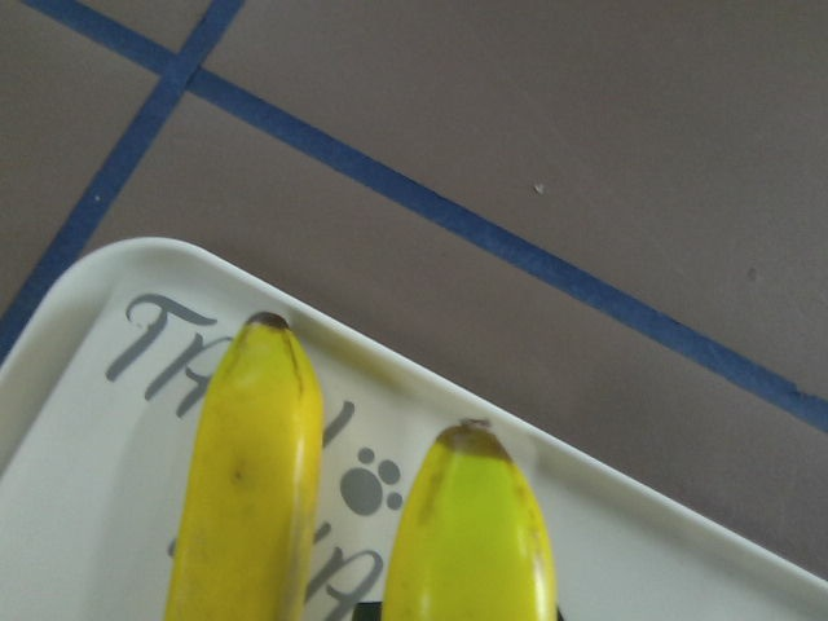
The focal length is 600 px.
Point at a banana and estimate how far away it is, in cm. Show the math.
Pixel: (246, 531)
Opposite edges: (190, 462), (317, 481)
Apparent size = √((317 - 190)² + (481 - 462)²) = 128 px
Physical size ≈ 3.3 cm
Distance = focal length × physical size / apparent size = 600 × 3.3 / 128 = 15.5 cm
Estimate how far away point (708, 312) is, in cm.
20.2
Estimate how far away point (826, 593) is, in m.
0.18
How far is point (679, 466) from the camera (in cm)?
19.3
